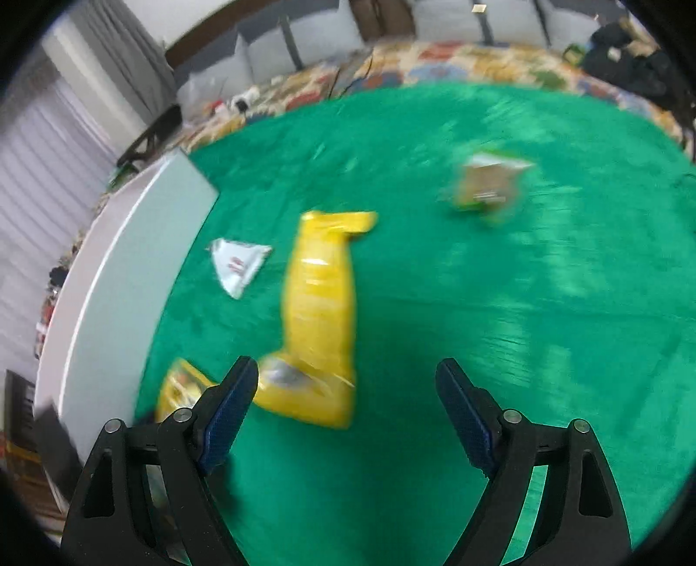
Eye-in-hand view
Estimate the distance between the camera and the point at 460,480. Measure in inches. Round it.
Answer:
4 inches.
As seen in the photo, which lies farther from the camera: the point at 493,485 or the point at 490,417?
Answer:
The point at 490,417.
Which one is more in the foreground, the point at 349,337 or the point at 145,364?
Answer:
The point at 349,337.
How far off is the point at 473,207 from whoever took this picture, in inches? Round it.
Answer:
7 inches.
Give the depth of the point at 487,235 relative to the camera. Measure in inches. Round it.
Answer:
7 inches.
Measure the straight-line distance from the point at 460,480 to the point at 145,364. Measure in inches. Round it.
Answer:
13 inches.
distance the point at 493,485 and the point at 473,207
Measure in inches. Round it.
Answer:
7 inches.
